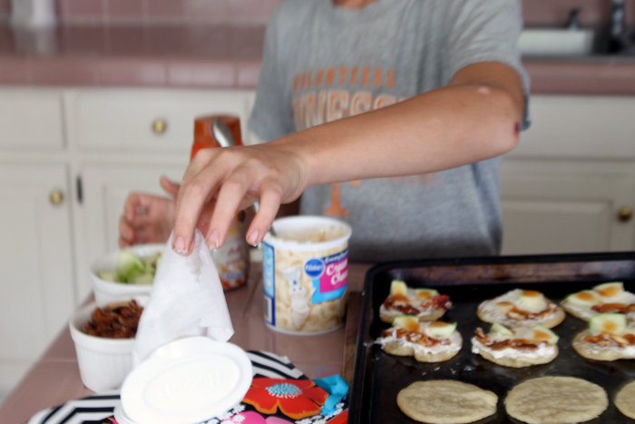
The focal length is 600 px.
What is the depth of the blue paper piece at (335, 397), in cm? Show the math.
Edges: (321, 378), (330, 414)
Physical size ≈ 3.8 cm
Size in the image = √((330 - 321)² + (414 - 378)²) = 37 px
Depth = focal length × physical size / size in the image = 600 × 3.8 / 37 = 61.6 cm
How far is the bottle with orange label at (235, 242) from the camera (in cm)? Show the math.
Edges: (213, 116), (230, 289)
Physical size ≈ 24.4 cm
Size in the image = √((230 - 213)² + (289 - 116)²) = 174 px
Depth = focal length × physical size / size in the image = 600 × 24.4 / 174 = 84.1 cm
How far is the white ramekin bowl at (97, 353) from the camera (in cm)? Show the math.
Edges: (93, 303), (93, 392)
Physical size ≈ 9.3 cm
Size in the image = 392 - 303 = 89 px
Depth = focal length × physical size / size in the image = 600 × 9.3 / 89 = 62.7 cm
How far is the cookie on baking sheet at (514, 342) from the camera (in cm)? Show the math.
Edges: (471, 343), (558, 348)
Physical size ≈ 9.8 cm
Size in the image = √((558 - 471)² + (348 - 343)²) = 87 px
Depth = focal length × physical size / size in the image = 600 × 9.8 / 87 = 67.6 cm
